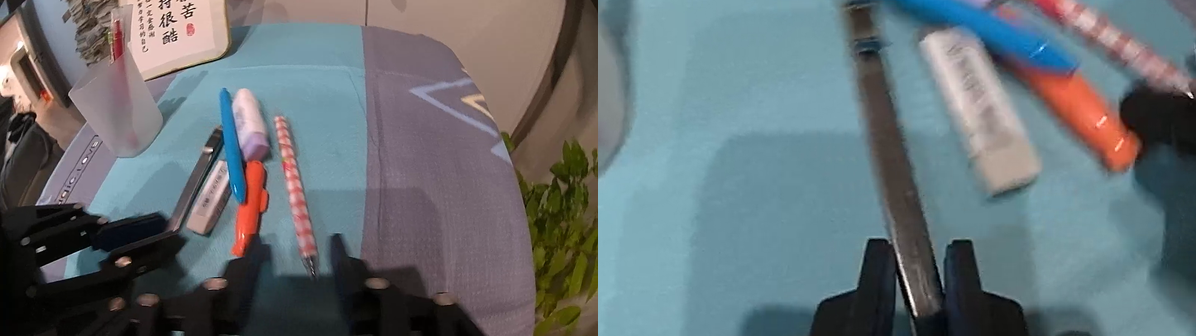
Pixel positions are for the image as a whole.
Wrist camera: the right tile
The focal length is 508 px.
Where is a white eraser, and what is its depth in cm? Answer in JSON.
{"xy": [979, 109], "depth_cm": 14.4}
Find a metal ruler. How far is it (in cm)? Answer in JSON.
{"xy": [893, 152], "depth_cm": 14.1}
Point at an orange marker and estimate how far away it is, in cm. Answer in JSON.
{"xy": [1076, 109], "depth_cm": 14.4}
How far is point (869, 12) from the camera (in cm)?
16.9
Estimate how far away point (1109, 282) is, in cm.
12.5
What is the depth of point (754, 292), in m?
0.12
